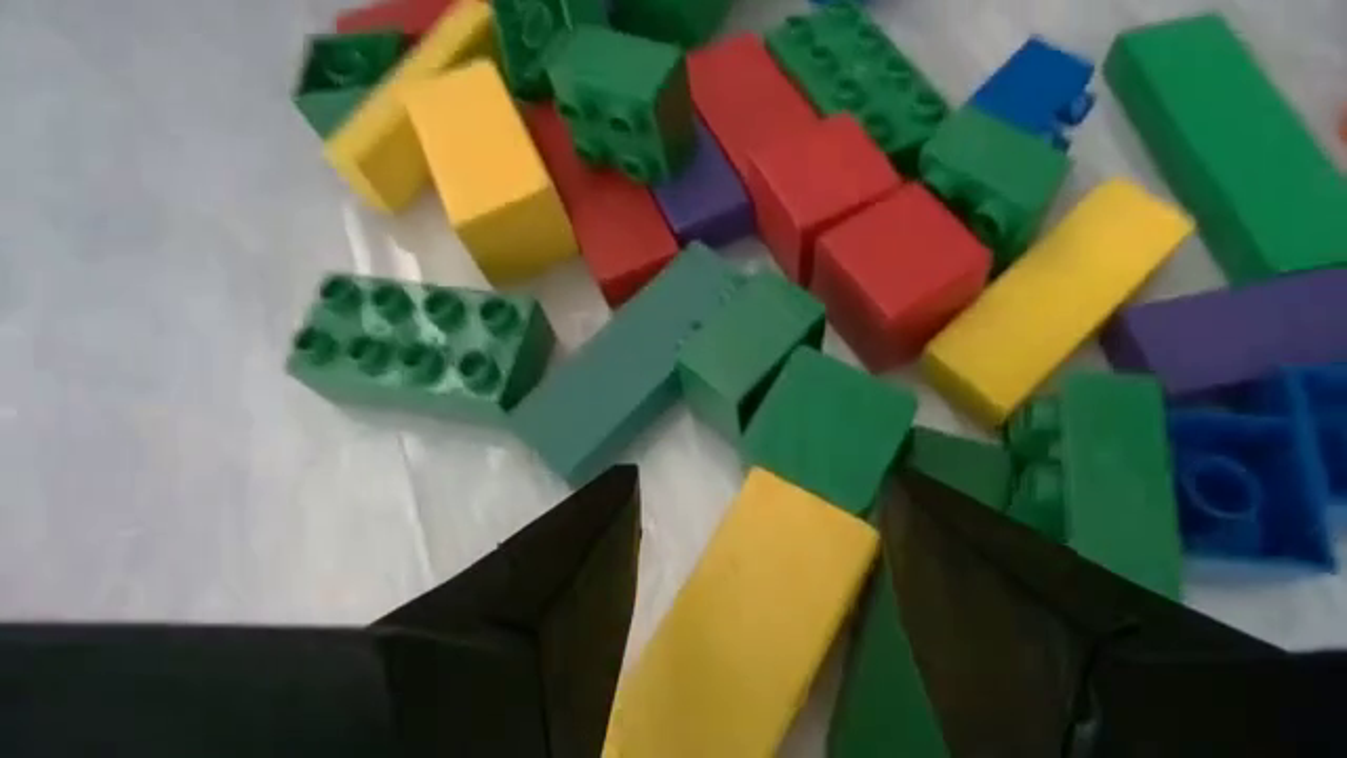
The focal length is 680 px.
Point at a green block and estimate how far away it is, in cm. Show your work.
Pixel: (832, 428)
Edges: (764, 398), (896, 458)
Apparent size = sqrt((896 - 764)**2 + (458 - 398)**2) = 145 px
Physical size ~ 3.0 cm
Distance from the camera = focal length * physical size / apparent size = 680 * 3.0 / 145 = 14.1 cm
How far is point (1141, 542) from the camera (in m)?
0.128
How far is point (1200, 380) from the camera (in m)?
0.156
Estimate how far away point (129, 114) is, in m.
0.267
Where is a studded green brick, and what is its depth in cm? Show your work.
Pixel: (417, 348)
Edges: (300, 332), (546, 365)
Apparent size = sqrt((546 - 300)**2 + (365 - 332)**2) = 248 px
Physical size ~ 6.6 cm
Distance from the camera = focal length * physical size / apparent size = 680 * 6.6 / 248 = 18.1 cm
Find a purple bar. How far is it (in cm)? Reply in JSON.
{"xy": [1232, 333], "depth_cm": 16.0}
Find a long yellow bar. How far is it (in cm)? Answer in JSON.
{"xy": [741, 613], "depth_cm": 13.1}
